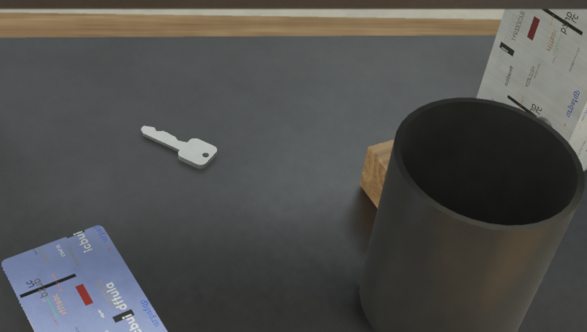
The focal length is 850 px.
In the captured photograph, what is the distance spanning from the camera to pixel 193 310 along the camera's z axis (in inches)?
16.21

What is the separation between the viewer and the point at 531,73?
46.9cm

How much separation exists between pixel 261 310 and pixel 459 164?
0.12 meters

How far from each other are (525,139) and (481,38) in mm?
225

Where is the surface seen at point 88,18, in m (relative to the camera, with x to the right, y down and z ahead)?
(-0.147, -0.106, 0.606)

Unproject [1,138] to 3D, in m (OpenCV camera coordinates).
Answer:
(-0.168, -0.016, 0.485)

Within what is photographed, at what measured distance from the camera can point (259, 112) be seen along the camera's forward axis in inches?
20.60

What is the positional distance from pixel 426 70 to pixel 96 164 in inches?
9.06

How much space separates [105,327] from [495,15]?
6.264 ft

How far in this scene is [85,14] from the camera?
23.95 inches

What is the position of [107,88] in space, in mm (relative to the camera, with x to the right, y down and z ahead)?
(-116, -48, 525)

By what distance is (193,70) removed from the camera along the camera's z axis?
1.793ft

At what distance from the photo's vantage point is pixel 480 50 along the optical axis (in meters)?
0.59

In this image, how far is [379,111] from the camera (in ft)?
1.75

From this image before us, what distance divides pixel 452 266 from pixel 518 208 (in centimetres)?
7.9

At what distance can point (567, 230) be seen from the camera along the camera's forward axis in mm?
476

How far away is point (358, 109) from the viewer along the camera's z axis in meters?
0.53
